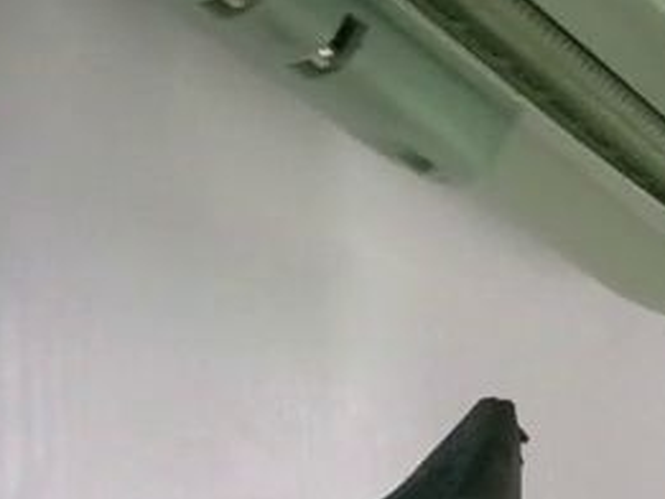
- the surface at (589, 154) vs the surface at (533, 428) nearer: The surface at (589, 154).
- nearer to lens (the surface at (70, 322) / the surface at (240, 19)): The surface at (240, 19).
- true distance the surface at (284, 362) to the surface at (589, 154): 0.119 m.
- point-to-point distance the surface at (240, 19)–the surface at (533, 428): 0.191 m.
- the surface at (95, 133) camera range: 0.248 m.
- the surface at (284, 362) distance from lens: 0.275 m.
- the surface at (238, 77) depth from viewpoint: 0.265 m.
